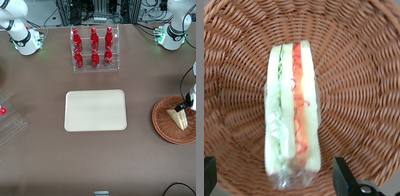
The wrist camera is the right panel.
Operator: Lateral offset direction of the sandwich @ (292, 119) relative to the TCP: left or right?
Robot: Right, that's it.
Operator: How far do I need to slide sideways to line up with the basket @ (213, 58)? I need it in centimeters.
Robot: 8.5 cm left.
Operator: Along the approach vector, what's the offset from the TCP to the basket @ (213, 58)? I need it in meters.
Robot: Approximately 0.102 m.
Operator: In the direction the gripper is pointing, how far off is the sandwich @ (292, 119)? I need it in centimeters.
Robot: Approx. 2.2 cm.
